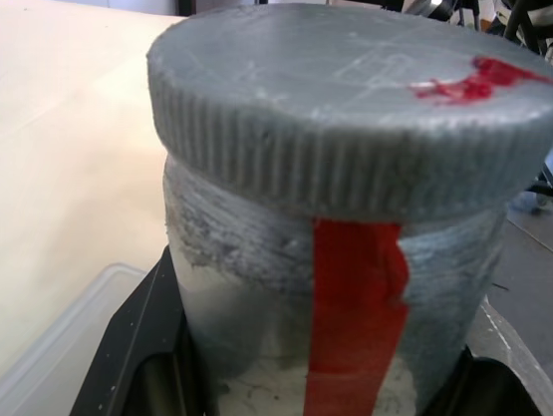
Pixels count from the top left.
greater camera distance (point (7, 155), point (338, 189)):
Point (7, 155)
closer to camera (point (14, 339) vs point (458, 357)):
Point (458, 357)
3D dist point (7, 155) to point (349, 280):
35 centimeters
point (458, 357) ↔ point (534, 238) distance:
25 centimeters
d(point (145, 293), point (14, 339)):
17 centimeters
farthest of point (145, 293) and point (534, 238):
Point (534, 238)
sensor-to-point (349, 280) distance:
6 centimeters
